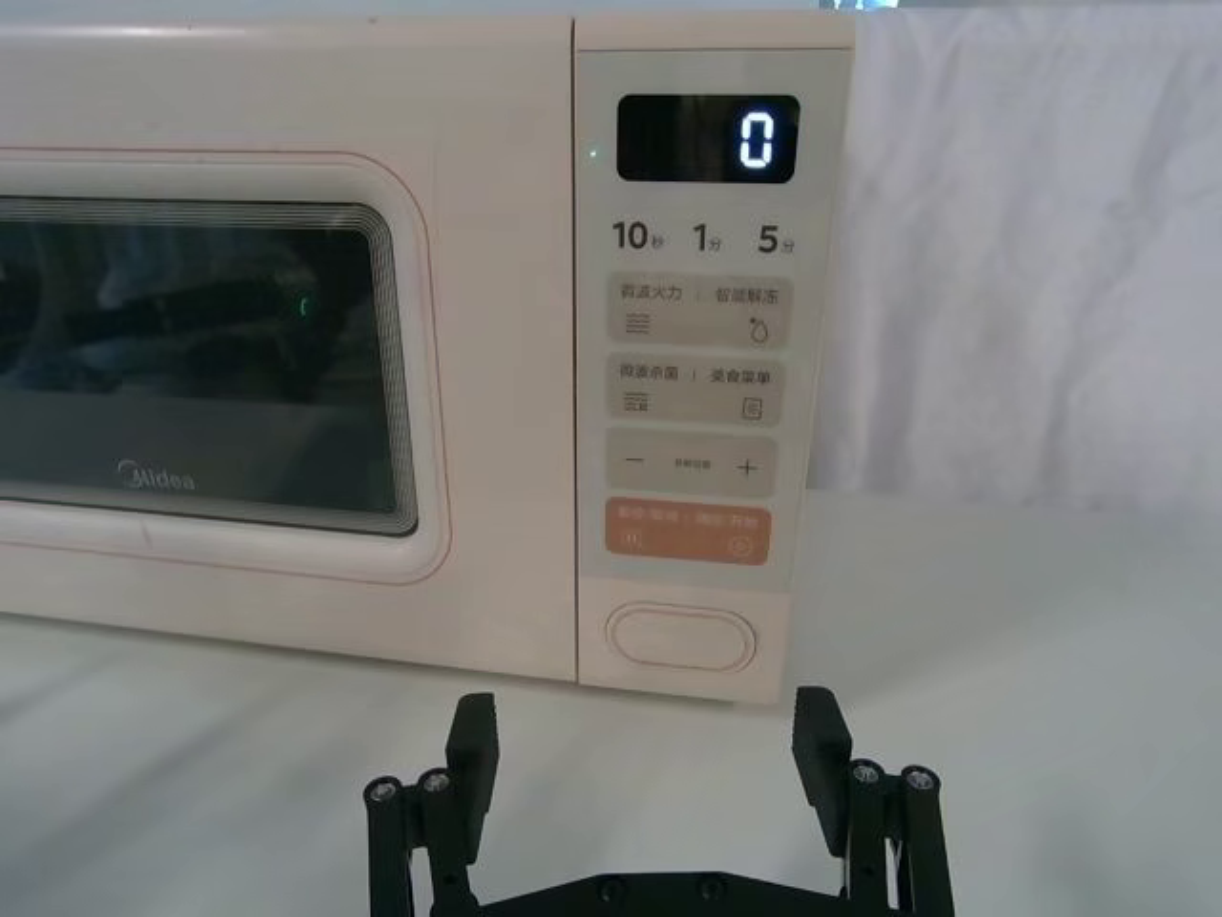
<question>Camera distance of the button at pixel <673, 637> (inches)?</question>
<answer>11.4</answer>
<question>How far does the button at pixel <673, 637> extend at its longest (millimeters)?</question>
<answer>58</answer>
